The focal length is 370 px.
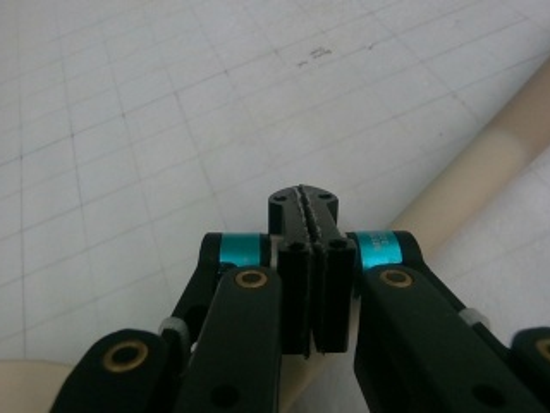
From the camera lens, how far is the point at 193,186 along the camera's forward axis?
133mm

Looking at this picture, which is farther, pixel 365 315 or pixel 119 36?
pixel 119 36

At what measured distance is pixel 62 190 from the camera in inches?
5.57

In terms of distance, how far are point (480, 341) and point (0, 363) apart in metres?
0.106

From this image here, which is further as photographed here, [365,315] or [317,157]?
[317,157]

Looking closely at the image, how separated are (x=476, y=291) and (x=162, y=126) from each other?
0.124 meters

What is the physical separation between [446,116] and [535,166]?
3.2 cm

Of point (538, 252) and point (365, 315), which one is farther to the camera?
point (538, 252)

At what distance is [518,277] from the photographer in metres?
0.102

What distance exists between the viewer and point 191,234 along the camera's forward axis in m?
0.123

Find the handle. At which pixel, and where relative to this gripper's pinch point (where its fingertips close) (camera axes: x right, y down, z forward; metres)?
(516, 136), offset (0.069, -0.028, 0.004)

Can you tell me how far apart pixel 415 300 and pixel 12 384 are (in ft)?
0.316

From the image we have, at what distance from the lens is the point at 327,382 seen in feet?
0.279

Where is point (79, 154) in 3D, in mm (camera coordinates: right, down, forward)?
(-80, -21, 150)

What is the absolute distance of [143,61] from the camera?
17.5 centimetres

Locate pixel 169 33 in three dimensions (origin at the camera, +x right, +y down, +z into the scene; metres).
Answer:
(-0.053, -0.086, 0.183)

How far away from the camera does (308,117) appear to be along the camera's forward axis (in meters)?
0.141

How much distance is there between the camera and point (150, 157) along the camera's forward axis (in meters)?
0.143
